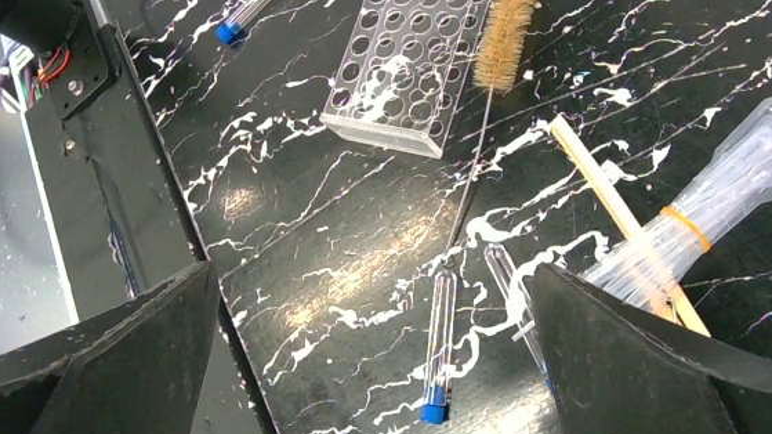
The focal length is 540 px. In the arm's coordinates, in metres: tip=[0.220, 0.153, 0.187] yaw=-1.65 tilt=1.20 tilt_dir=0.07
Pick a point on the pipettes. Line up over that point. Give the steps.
Pipettes: pixel (711, 199)
Where the gripper would land: (493, 324)
Gap right in the image: about 0.112 m
Gap up in the image: about 0.049 m
Image right, in the arm's axes = (cos(yaw), sin(yaw)) = (cos(-1.65), sin(-1.65)) = (-0.079, -0.997)
Image up, in the arm's axes = (-sin(yaw), cos(yaw)) = (0.997, -0.079)
Move = gap right * image right + gap up * image up = 0.112 * (-0.079, -0.997) + 0.049 * (0.997, -0.079) = (0.040, -0.116) m
Target = tip + move = (0.220, 0.153) + (0.040, -0.116) = (0.260, 0.037) m
Distance to move = sqrt(0.040^2 + (-0.116)^2) = 0.123 m
Lined up already (within 0.02 m)? 0.123 >= 0.02, so no
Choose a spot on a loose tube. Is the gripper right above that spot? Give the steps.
Loose tube: pixel (438, 344)
Where the gripper would land: (493, 324)
Gap right in the image: about -0.032 m
Gap up in the image: about -0.011 m
Image right, in the arm's axes = (cos(yaw), sin(yaw)) = (cos(-1.65), sin(-1.65)) = (-0.079, -0.997)
Image up, in the arm's axes = (-sin(yaw), cos(yaw)) = (0.997, -0.079)
Move = gap right * image right + gap up * image up = -0.032 * (-0.079, -0.997) + (-0.011) * (0.997, -0.079) = (-0.008, 0.033) m
Target = tip + move = (0.220, 0.153) + (-0.008, 0.033) = (0.212, 0.186) m
Distance to move = sqrt((-0.008)^2 + 0.033^2) = 0.034 m
Lined up (within 0.02 m)? 0.034 >= 0.02, so no
